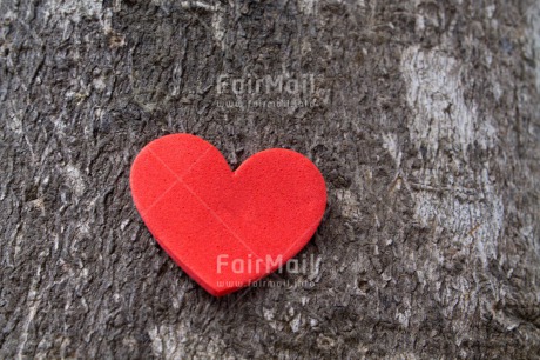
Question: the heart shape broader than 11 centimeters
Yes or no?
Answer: No

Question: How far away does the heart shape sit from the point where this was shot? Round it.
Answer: Approximately 23 centimeters

